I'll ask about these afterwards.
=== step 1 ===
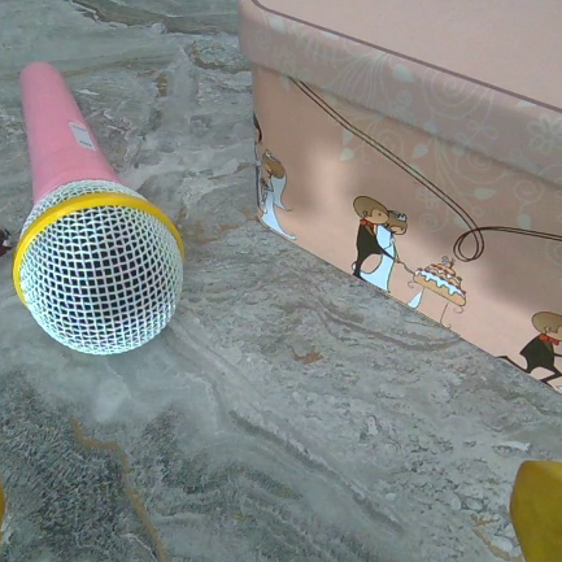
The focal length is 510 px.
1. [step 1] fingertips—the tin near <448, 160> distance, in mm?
93 mm
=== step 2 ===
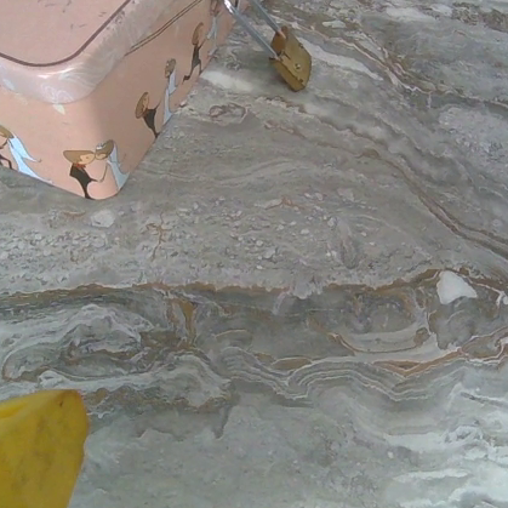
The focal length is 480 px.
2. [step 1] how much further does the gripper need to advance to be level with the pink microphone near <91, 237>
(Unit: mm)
68 mm
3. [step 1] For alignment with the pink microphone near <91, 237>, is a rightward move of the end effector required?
no
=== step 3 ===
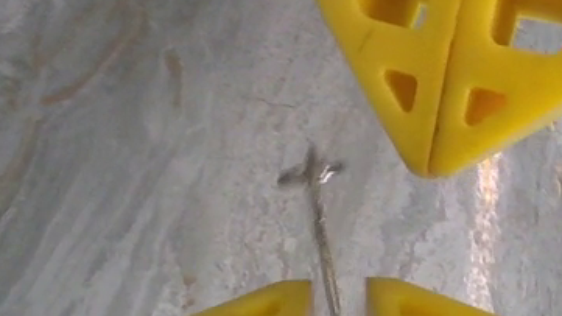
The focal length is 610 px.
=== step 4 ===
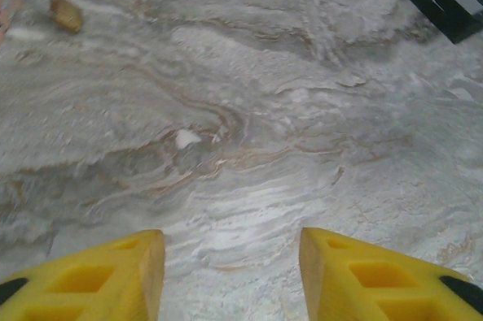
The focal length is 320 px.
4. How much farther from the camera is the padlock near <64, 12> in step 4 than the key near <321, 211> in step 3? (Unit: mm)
58 mm
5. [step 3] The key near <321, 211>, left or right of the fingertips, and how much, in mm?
5 mm left
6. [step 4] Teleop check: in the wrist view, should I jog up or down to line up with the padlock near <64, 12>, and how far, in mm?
41 mm up
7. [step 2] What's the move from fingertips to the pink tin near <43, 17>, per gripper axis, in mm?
103 mm left / 70 mm up / 121 mm forward
